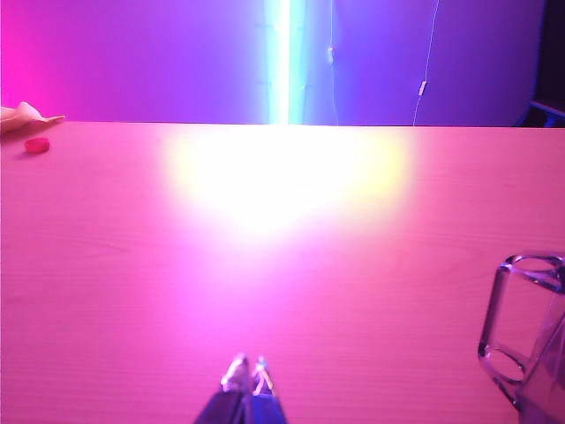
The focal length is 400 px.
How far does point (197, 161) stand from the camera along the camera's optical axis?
1.900 ft

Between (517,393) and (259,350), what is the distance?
161mm

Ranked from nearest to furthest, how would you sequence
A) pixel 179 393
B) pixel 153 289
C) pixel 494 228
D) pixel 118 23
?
pixel 179 393 < pixel 153 289 < pixel 494 228 < pixel 118 23

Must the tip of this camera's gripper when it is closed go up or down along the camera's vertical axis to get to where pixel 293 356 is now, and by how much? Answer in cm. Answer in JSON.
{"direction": "down", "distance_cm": 6.2}

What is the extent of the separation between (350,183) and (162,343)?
1.021 ft

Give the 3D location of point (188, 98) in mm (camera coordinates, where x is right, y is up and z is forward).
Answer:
(-478, 540, 1892)

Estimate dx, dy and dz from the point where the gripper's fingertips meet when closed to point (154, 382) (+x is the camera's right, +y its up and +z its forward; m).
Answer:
(-0.079, -0.073, 0.167)

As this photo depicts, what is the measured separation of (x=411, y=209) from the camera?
0.46m

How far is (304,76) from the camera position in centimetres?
186.9

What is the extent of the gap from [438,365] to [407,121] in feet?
6.00

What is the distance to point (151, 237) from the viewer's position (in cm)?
40.9

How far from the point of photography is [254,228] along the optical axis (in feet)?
1.39

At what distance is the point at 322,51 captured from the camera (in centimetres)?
182.0

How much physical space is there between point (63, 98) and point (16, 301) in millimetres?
1862

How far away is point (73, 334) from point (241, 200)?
0.753ft

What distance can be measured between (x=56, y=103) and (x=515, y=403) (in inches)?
85.05

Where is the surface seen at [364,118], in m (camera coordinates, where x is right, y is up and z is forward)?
(0.362, 0.460, 1.956)

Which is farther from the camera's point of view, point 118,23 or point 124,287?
point 118,23

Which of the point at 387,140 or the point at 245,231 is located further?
the point at 387,140

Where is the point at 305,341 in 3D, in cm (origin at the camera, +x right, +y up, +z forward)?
(1.2, -9.3, 29.2)

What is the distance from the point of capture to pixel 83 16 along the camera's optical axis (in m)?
1.70

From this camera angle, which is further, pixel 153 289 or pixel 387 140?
pixel 387 140

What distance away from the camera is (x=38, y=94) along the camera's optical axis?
187.4 cm

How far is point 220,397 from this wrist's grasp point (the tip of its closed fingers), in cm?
1.4

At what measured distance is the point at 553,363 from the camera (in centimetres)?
19.2

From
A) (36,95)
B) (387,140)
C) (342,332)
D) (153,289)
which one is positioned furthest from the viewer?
(36,95)

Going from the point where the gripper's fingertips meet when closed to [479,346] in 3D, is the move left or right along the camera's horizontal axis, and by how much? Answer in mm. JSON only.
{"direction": "right", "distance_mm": 126}
